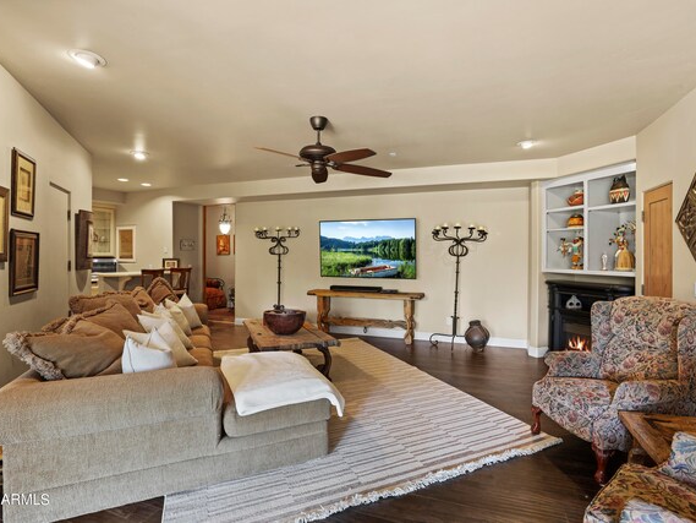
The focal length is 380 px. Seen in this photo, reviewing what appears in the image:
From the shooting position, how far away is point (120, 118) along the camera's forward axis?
3564 millimetres

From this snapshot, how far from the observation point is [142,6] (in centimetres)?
193

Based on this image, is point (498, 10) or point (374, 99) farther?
point (374, 99)

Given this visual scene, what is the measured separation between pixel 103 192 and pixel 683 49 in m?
8.38

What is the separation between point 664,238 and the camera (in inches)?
129

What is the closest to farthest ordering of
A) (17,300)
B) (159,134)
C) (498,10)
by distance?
(498,10) < (17,300) < (159,134)

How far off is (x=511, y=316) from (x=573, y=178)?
2112 millimetres

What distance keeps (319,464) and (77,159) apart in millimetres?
4252

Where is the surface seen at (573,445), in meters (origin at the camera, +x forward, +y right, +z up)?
(2.65, 1.58, -1.28)

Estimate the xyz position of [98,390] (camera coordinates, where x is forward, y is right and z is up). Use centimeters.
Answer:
(192, -124, -64)

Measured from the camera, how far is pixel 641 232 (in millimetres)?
3663

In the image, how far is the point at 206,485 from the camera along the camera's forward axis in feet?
7.07

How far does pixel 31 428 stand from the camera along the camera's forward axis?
178cm

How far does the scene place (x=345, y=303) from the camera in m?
6.56

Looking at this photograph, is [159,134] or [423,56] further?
[159,134]

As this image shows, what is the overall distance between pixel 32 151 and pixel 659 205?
5364mm

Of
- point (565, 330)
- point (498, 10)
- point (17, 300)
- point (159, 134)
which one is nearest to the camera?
point (498, 10)

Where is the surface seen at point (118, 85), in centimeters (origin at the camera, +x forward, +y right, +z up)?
(286, -170, 130)

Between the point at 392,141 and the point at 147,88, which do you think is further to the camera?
the point at 392,141

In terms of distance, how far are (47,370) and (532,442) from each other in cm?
301

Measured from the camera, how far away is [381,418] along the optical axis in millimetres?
3086

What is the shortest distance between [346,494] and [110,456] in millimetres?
1230

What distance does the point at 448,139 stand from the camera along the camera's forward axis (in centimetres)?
404
